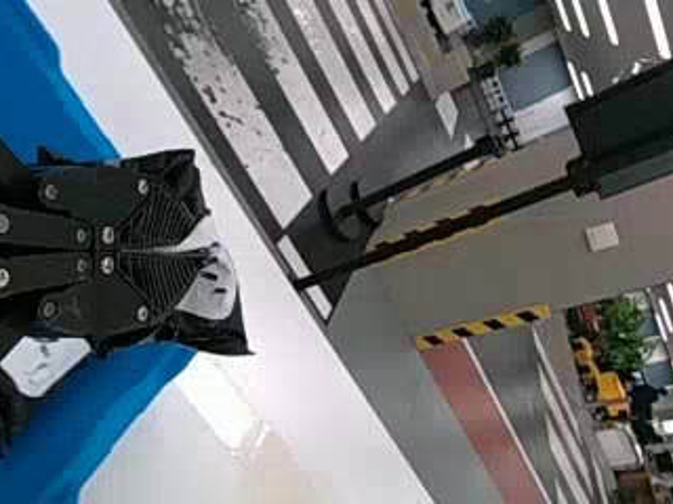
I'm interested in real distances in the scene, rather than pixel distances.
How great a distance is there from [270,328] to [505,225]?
2037 millimetres

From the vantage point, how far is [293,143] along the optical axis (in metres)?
2.37

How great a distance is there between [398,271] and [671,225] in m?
1.33

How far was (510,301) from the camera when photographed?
2.49 metres

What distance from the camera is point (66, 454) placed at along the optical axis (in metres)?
0.23

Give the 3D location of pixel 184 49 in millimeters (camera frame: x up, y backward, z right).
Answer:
(822, -1831, -616)

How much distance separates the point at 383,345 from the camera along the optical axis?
2.47 metres

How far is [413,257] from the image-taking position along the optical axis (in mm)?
2529

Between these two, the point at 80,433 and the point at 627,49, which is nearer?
the point at 80,433

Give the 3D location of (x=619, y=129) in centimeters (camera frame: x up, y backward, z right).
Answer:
(37.4, -136.0, 85.8)

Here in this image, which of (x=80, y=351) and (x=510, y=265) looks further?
(x=510, y=265)

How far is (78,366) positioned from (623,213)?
2.38 meters

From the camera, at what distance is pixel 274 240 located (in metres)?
1.93

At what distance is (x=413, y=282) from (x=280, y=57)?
149.0 cm

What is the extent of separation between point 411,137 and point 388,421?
3108 mm

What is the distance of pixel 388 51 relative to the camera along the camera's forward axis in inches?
199.00

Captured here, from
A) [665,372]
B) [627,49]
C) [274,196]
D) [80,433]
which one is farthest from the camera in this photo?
[665,372]

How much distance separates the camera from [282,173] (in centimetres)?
217.2

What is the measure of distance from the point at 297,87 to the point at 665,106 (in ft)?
6.10

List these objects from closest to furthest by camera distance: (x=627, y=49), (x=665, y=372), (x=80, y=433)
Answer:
(x=80, y=433)
(x=627, y=49)
(x=665, y=372)

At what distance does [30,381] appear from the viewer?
237 millimetres

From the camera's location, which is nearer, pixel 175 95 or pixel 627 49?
pixel 175 95

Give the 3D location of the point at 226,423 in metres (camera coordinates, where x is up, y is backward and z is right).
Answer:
(-0.151, -0.402, -0.097)
